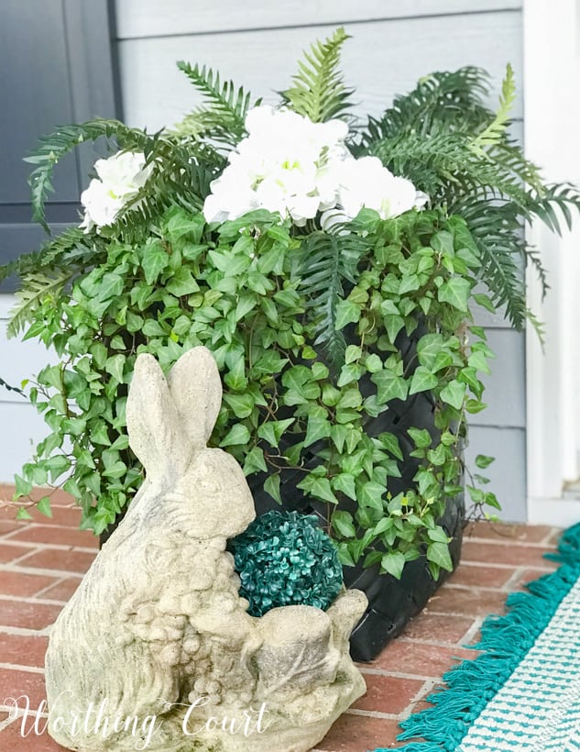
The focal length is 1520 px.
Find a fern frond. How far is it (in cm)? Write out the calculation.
Pixel: (329, 283)
Edge pixels: (329, 362), (334, 228)
Apparent size = √((334 − 329)² + (362 − 228)²) = 134 px
Actual size ≈ 14.9 cm
Depth = focal length × actual size / apparent size = 1520 × 14.9 / 134 = 169.0 cm
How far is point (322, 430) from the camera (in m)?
1.715
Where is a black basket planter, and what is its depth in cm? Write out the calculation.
Pixel: (369, 580)
Edge pixels: (377, 652), (399, 336)
Apparent size = √((399 − 377)² + (652 − 336)²) = 317 px
Actual size ≈ 38.2 cm
Depth = focal length × actual size / apparent size = 1520 × 38.2 / 317 = 183.2 cm
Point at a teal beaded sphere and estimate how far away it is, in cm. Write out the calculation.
Pixel: (286, 562)
Edge pixels: (229, 544), (342, 580)
Apparent size = √((342 − 229)² + (580 − 544)²) = 119 px
Actual size ≈ 12.6 cm
Depth = focal length × actual size / apparent size = 1520 × 12.6 / 119 = 160.9 cm
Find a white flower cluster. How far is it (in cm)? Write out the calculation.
Pixel: (304, 173)
Edge pixels: (227, 166), (425, 197)
Apparent size = √((425 − 227)² + (197 − 166)²) = 200 px
Actual size ≈ 23.1 cm
Depth = focal length × actual size / apparent size = 1520 × 23.1 / 200 = 175.6 cm
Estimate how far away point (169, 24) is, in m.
2.374
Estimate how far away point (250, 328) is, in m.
1.708
